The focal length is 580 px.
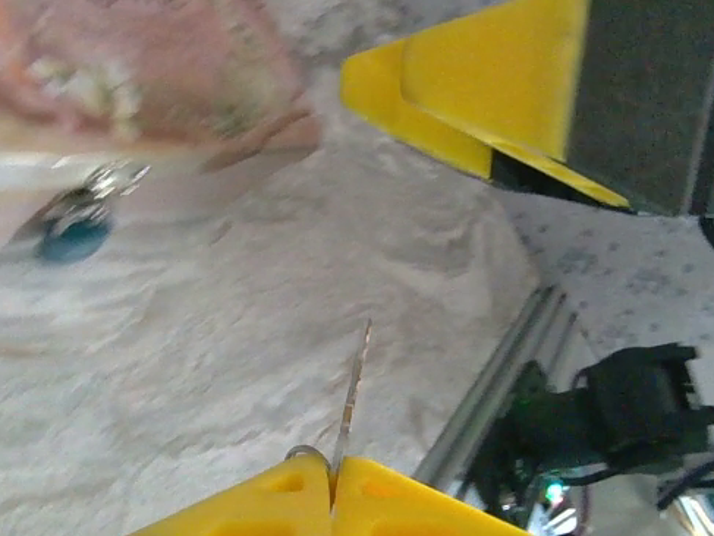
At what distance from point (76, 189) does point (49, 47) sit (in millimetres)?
46

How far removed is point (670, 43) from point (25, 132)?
164mm

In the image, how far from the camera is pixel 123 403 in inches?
9.56

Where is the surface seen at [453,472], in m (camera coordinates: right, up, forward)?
(0.070, -0.149, 0.420)

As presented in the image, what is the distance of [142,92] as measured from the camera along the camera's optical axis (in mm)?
203

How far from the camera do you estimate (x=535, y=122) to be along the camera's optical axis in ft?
0.391

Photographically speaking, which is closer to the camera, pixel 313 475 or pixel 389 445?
pixel 313 475

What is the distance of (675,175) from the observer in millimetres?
127

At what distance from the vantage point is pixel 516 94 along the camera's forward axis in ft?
0.393

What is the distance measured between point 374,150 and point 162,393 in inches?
12.63

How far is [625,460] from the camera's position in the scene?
439 millimetres

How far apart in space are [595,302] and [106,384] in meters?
0.677

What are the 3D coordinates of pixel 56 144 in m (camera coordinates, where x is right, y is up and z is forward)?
(-0.090, 0.037, 0.167)

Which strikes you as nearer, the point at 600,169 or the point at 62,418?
the point at 600,169

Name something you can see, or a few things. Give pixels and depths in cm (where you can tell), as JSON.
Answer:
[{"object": "key", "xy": [354, 385]}, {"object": "padlock", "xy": [75, 229], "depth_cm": 21.4}]

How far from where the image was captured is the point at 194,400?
27.1 cm

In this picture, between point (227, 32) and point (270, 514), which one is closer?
point (270, 514)

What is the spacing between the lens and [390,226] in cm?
48.5
